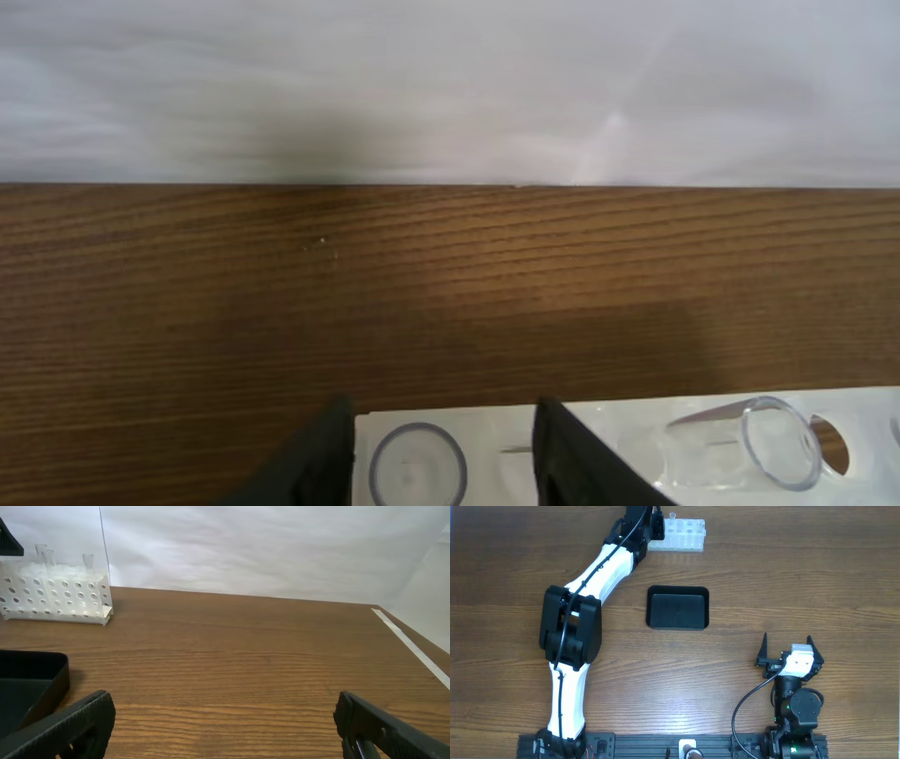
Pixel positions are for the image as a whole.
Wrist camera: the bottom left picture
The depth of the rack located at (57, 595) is sixteen inches.
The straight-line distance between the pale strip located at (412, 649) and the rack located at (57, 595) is twenty-eight inches.
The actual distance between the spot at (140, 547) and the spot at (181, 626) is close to nine inches.
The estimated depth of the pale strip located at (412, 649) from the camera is twenty inches.
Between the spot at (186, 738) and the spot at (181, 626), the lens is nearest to the spot at (186, 738).
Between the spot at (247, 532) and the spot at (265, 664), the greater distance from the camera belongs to the spot at (247, 532).
